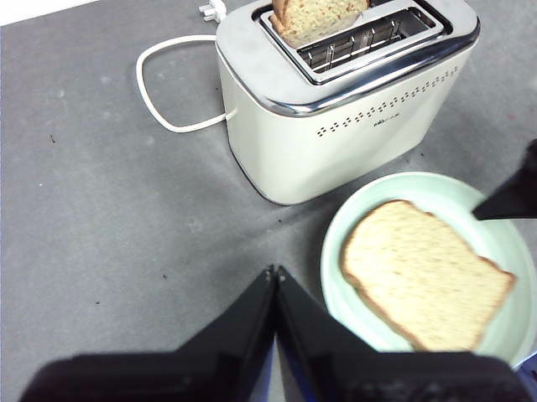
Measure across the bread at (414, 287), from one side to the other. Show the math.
True size ≈ 11.3 cm
Edge pixels: (387, 323), (456, 234)
Size in pixels = sqrt((456 - 387)^2 + (323 - 234)^2) = 113 px
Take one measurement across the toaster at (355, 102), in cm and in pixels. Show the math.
True size ≈ 24.3 cm
Edge pixels: (224, 102), (442, 102)
Size in pixels = 442 - 224 = 218 px
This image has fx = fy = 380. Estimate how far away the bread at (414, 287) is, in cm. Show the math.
Distance from the camera = focal length * true size / size in pixels = 380 * 11.3 / 113 = 38.0 cm
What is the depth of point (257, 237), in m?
0.456
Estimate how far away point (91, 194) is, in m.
0.485
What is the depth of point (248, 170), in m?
0.456
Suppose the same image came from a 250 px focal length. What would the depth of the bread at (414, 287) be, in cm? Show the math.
Distance from the camera = focal length * true size / size in pixels = 250 * 11.3 / 113 = 25.0 cm
